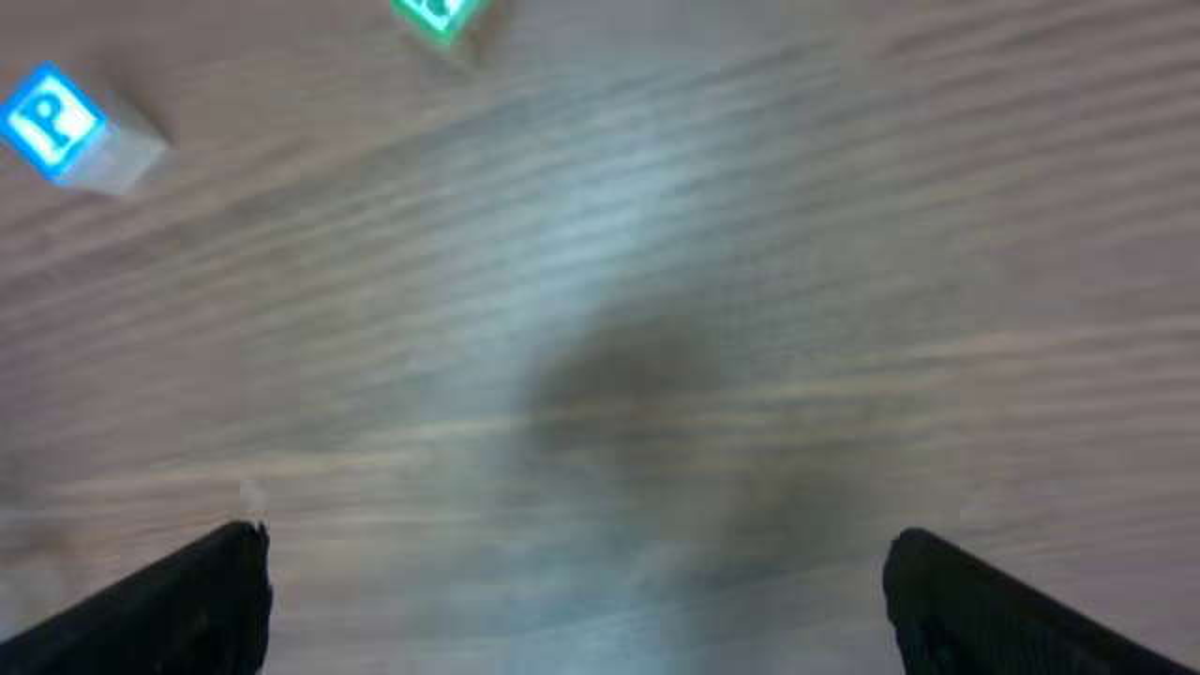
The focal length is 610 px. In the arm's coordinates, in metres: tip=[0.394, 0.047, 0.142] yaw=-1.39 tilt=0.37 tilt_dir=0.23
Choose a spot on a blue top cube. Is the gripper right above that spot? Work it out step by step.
Blue top cube: pixel (51, 120)
Where the gripper would land: (604, 403)
Gap right in the image ≈ -0.190 m
Gap up in the image ≈ 0.101 m
Image right, in the arm's axes = (cos(yaw), sin(yaw)) = (cos(-1.39), sin(-1.39)) = (0.180, -0.984)
Image up, in the arm's axes = (-sin(yaw), cos(yaw)) = (0.984, 0.180)
Move = gap right × image right + gap up × image up = -0.190 × (0.180, -0.984) + 0.101 × (0.984, 0.180) = (0.065, 0.205) m
Target = tip + move = (0.394, 0.047) + (0.065, 0.205) = (0.459, 0.252) m
Length of the move = √(0.065² + 0.205²) = 0.215 m
Lined up (within 0.02 m)? 0.215 ≥ 0.02, so no
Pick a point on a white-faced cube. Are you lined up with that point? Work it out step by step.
White-faced cube: pixel (94, 147)
Where the gripper would land: (604, 403)
Gap right in the image ≈ -0.177 m
Gap up in the image ≈ 0.092 m
Image right, in the arm's axes = (cos(yaw), sin(yaw)) = (cos(-1.39), sin(-1.39)) = (0.180, -0.984)
Image up, in the arm's axes = (-sin(yaw), cos(yaw)) = (0.984, 0.180)
Move = gap right × image right + gap up × image up = -0.177 × (0.180, -0.984) + 0.092 × (0.984, 0.180) = (0.059, 0.191) m
Target = tip + move = (0.394, 0.047) + (0.059, 0.191) = (0.453, 0.238) m
Length of the move = √(0.059² + 0.191²) = 0.200 m
Lined up (within 0.02 m)? 0.200 ≥ 0.02, so no
